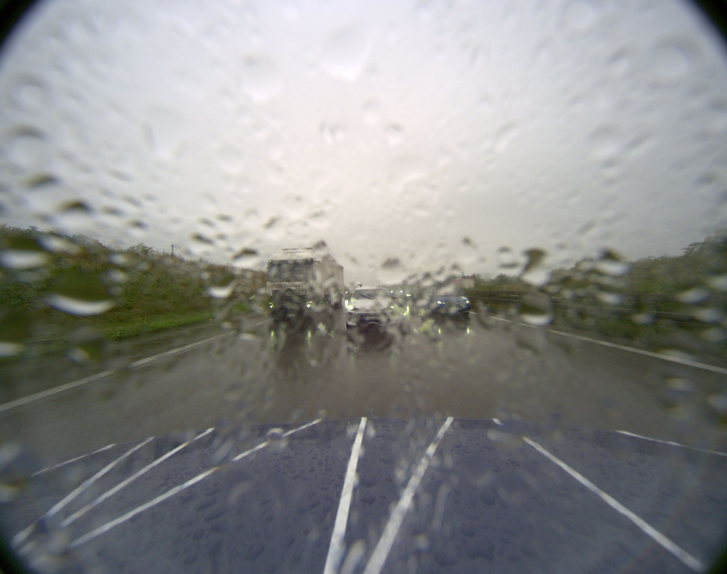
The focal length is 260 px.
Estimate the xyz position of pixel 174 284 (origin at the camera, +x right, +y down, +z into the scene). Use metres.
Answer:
(-14.64, -0.37, 19.57)

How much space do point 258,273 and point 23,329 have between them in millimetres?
32544

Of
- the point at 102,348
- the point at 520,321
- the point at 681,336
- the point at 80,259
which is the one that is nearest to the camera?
the point at 681,336

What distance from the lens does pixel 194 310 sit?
58.7 ft

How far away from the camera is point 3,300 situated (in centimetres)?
963

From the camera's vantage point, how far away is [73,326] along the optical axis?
34.7ft

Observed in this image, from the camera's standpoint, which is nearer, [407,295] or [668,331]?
[668,331]

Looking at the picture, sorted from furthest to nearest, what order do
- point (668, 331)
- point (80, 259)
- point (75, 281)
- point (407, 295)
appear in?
point (407, 295)
point (80, 259)
point (75, 281)
point (668, 331)

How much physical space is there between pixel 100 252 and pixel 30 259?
3450 mm

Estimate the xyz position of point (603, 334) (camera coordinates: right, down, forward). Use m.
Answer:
(6.87, 1.29, 7.35)

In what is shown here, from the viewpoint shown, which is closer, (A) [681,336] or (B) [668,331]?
(A) [681,336]

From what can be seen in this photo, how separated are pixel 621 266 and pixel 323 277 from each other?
47473mm

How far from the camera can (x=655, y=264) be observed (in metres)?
33.3

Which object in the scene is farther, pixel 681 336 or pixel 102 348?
pixel 102 348

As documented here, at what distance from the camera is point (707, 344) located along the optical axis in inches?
207

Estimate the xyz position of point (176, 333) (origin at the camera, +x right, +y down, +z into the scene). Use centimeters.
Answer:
(-871, 203, 1177)

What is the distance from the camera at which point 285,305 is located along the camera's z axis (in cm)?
1262

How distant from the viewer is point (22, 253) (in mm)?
12322

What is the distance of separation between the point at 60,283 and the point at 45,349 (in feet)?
22.0

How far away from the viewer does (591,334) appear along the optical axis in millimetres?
7849

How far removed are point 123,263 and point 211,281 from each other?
6556mm

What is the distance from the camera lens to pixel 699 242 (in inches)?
2286

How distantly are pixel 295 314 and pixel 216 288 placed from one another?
1397cm
